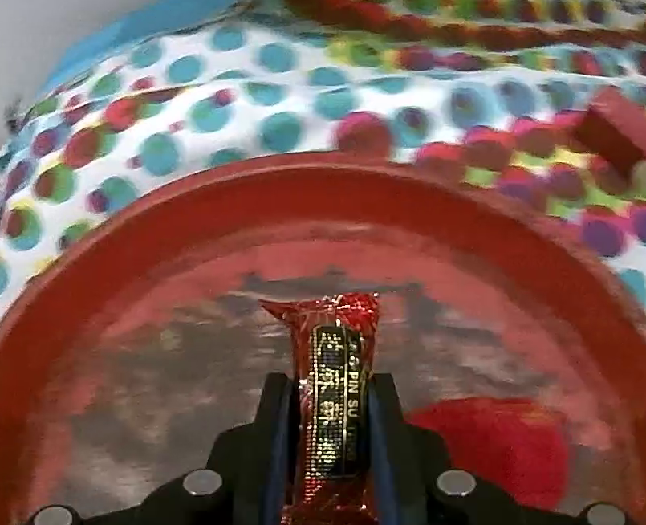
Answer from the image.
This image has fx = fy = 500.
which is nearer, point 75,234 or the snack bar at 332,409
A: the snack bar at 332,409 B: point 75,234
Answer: A
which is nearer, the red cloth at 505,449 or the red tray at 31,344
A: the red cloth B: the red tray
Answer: A
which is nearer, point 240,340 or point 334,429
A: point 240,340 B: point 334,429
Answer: B
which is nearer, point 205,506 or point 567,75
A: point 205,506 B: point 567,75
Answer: A
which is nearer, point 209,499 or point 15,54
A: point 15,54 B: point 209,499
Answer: B
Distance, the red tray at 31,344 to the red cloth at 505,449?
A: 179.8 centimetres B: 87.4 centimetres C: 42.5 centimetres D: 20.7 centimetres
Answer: D
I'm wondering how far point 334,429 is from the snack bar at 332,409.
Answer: 0.5 centimetres
